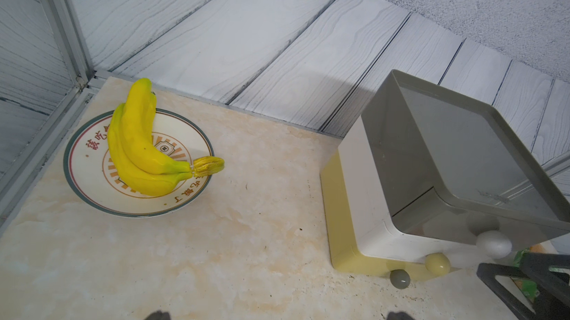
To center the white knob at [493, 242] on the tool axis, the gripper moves 0.230 m to the right and 0.068 m down.
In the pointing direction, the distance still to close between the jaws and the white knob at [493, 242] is 0.128 m.
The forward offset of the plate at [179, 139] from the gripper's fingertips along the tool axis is 0.330 m.
